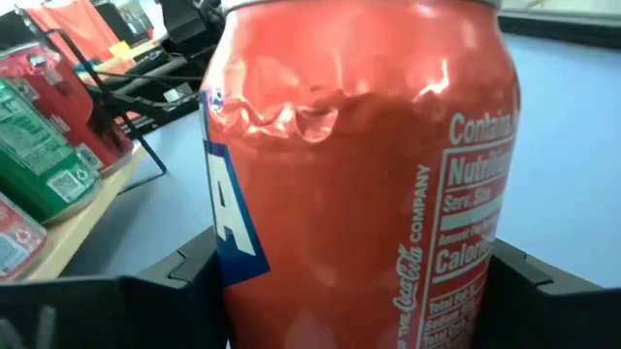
1. In the direction the gripper is pointing, how far off is the green can seen at x=50, y=183? Use mm.
Depth-wise, along the approach, the green can seen at x=50, y=183 lies in front of the fingers by 127 millimeters.
2. left or right of the gripper, the green can seen at x=50, y=183?
Measured against the claw, the green can seen at x=50, y=183 lies left.
3. How distant is the red can seen at x=361, y=96 from the gripper fingertips? Use mm.
The gap from the gripper tips to the red can seen at x=361, y=96 is around 66 millimeters.
